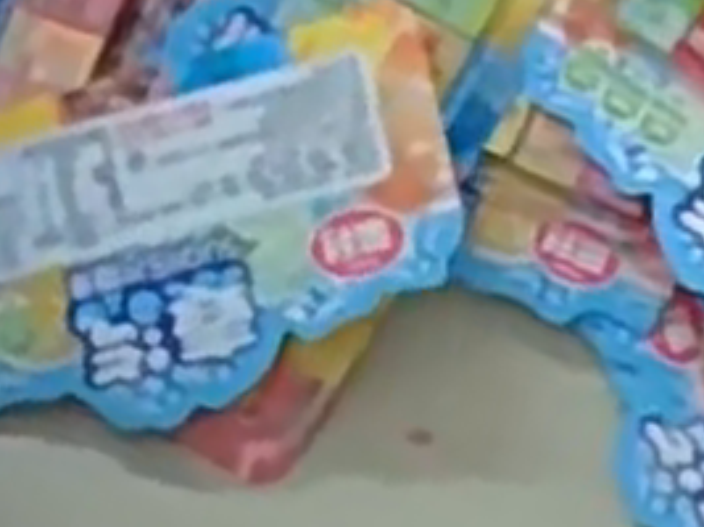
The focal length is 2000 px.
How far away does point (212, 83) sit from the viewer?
464mm

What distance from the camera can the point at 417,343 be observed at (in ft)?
1.565

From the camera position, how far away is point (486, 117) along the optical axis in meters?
0.474

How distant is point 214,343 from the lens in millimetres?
461

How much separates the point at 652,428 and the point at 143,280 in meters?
0.122

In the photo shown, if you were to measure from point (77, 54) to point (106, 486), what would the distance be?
0.347 ft

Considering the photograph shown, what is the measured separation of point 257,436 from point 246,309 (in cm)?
3.3

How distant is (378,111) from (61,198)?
78mm

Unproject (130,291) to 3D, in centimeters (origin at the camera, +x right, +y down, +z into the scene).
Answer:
(-5.1, 0.6, 46.7)

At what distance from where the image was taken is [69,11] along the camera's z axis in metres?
0.491

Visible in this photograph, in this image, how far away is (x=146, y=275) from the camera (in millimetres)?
466

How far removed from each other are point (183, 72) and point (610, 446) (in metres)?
0.132

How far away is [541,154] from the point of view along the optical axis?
476 mm

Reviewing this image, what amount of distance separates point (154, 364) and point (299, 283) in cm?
3.9

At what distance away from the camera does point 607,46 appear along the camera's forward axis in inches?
18.31

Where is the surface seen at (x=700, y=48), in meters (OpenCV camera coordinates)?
(0.081, -0.050, 0.459)

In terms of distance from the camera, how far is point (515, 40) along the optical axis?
0.470 metres

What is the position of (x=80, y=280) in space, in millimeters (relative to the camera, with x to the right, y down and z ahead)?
(-62, 4, 470)
